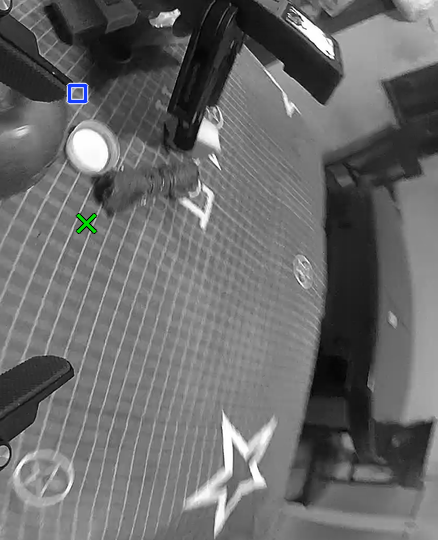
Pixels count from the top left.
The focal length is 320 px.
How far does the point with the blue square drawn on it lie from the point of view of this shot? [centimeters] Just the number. 18.8
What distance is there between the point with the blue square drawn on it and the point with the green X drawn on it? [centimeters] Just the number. 9.8
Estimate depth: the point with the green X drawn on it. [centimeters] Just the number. 18.8
